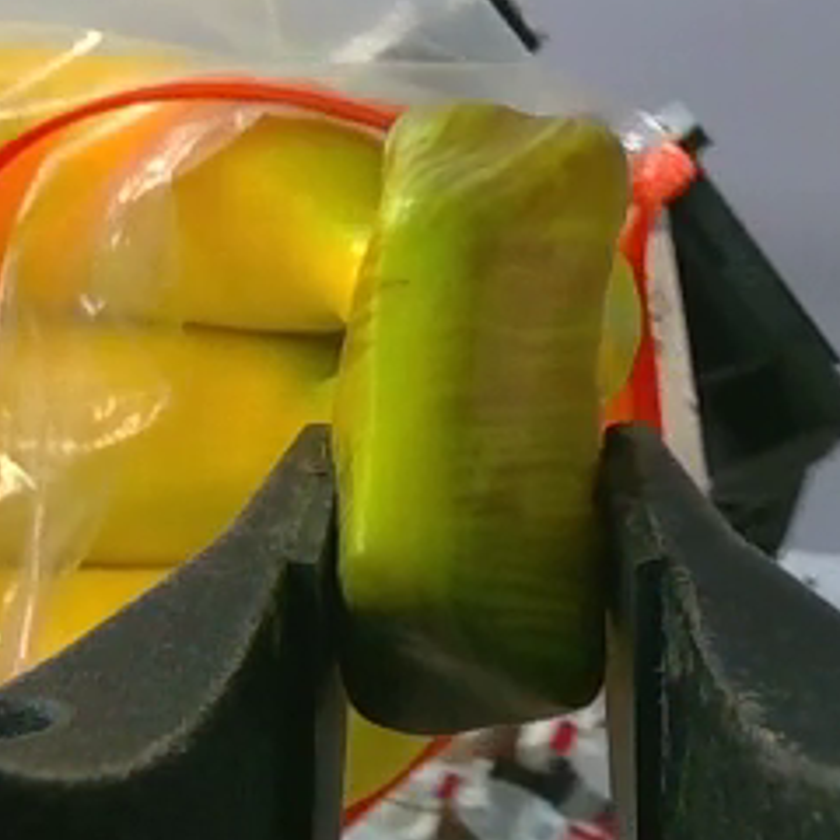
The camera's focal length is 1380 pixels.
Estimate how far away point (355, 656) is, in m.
0.114
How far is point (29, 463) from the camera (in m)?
0.162
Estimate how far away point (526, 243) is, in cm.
11.5
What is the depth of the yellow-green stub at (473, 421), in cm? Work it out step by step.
Real size ≈ 5.3 cm
Opposite edges: (458, 724), (490, 105)
Size in the image = √((490 - 458)² + (724 - 105)²) = 620 px
Depth = focal length · real size / size in the image = 1380 · 5.3 / 620 = 11.8 cm
